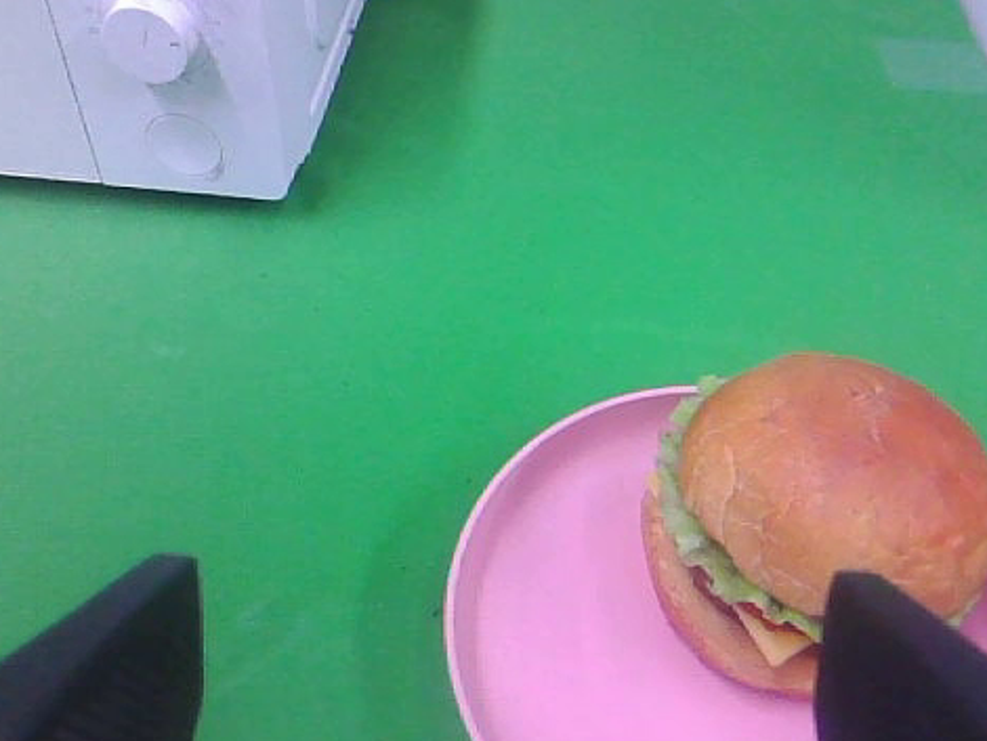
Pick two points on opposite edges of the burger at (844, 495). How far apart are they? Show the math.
Real span ≈ 11.9 cm
Opposite edges: (656, 587), (975, 432)
Apparent span = sqrt((975 - 656)^2 + (587 - 432)^2) = 355 px
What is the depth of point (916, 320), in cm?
50.4
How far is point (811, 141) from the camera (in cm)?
59.2
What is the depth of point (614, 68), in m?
0.631
